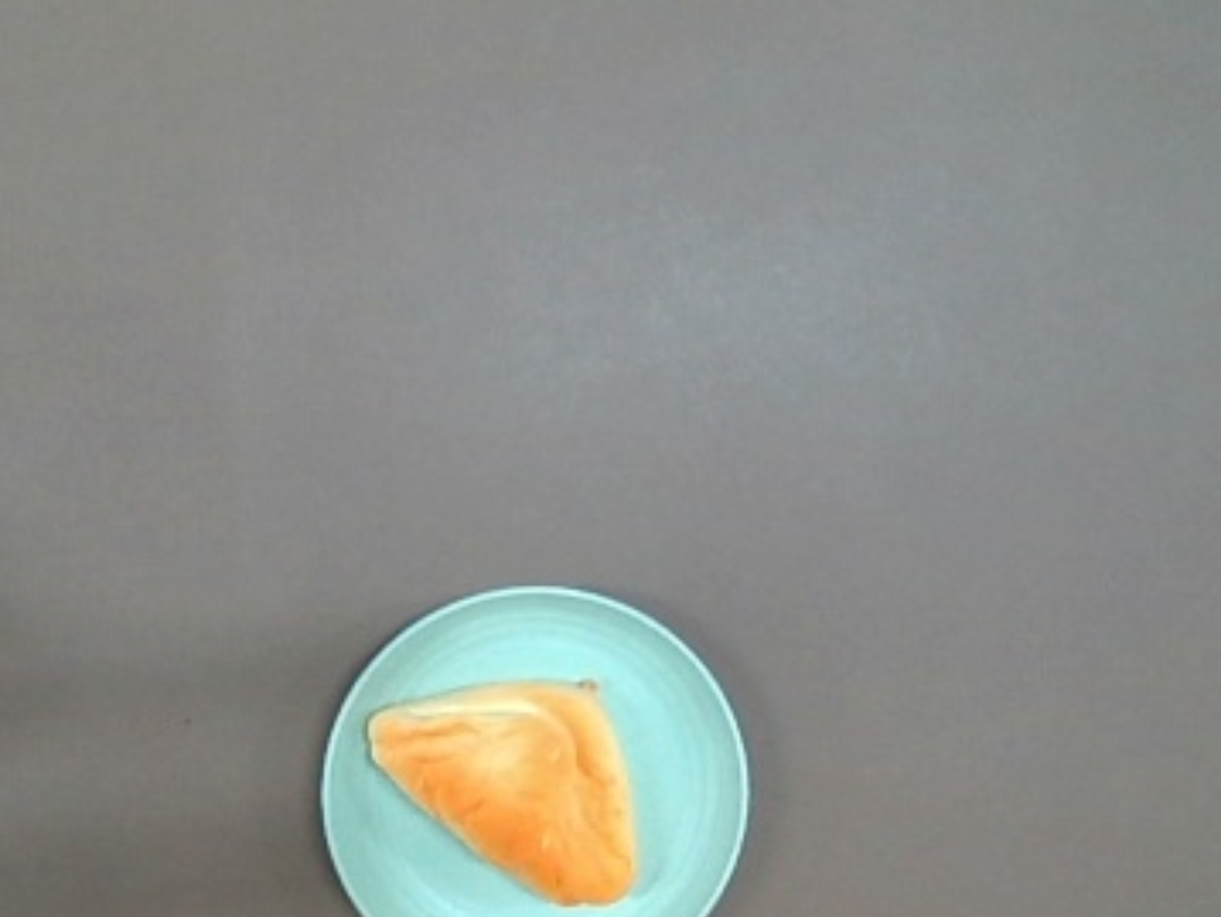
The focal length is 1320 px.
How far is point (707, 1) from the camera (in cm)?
59.1
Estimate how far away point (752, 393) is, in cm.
61.4
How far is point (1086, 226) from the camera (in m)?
0.61
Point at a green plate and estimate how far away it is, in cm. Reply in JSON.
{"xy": [659, 819], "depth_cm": 62.9}
